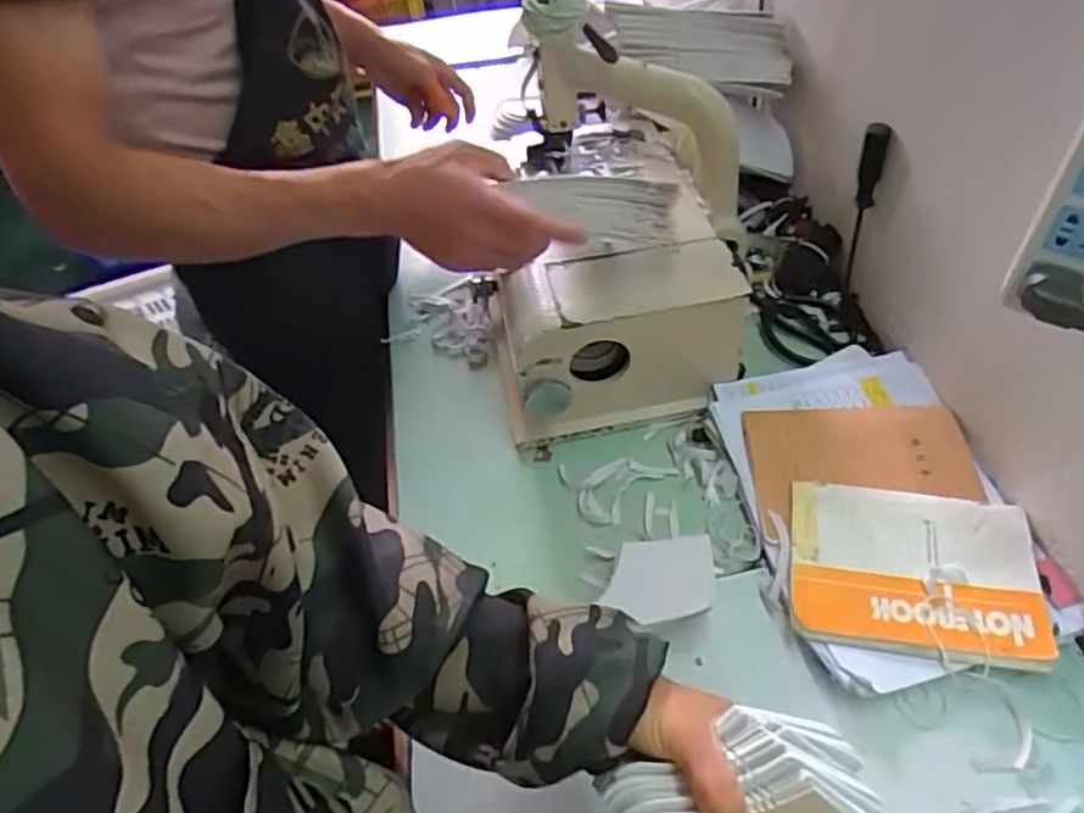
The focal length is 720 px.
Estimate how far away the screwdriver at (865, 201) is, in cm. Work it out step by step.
Edge pixels: (884, 123), (842, 288)
Real size parallel to the image plane ~ 18.5 cm
Apparent size = sqrt((884 - 842)**2 + (288 - 123)**2) = 170 px
Distance from the camera = focal length * real size / apparent size = 720 * 18.5 / 170 = 78.4 cm
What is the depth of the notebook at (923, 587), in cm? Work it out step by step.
Edge pixels: (788, 572), (1047, 601)
Real size parallel to the image plane ~ 21.8 cm
Apparent size = sqrt((1047 - 788)**2 + (601 - 572)**2) = 261 px
Distance from the camera = focal length * real size / apparent size = 720 * 21.8 / 261 = 60.1 cm
